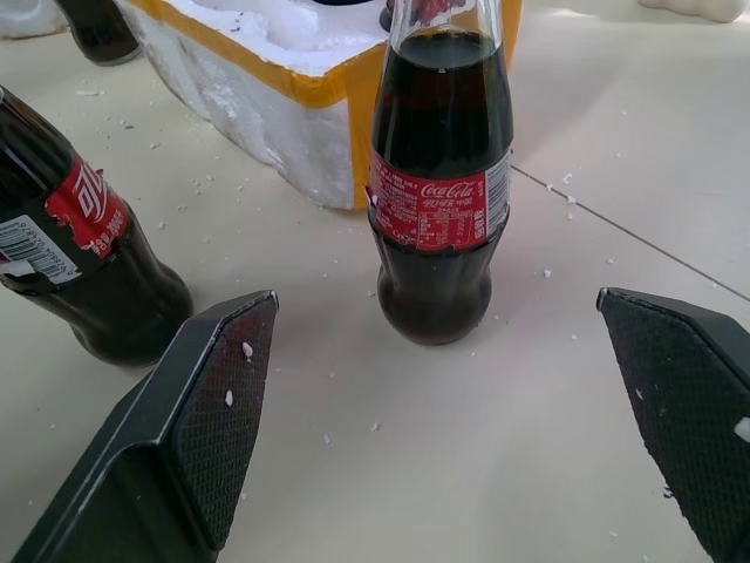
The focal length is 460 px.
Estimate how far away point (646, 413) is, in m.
0.08
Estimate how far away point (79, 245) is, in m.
0.17
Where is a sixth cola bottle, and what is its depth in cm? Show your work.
Pixel: (438, 214)
Opposite edges: (370, 168), (508, 174)
Size in pixels = √((508 − 370)² + (174 − 168)²) = 138 px
True size ≈ 4.8 cm
Distance from the camera = focal length × true size / size in pixels = 460 × 4.8 / 138 = 16.0 cm
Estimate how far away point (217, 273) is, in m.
0.27
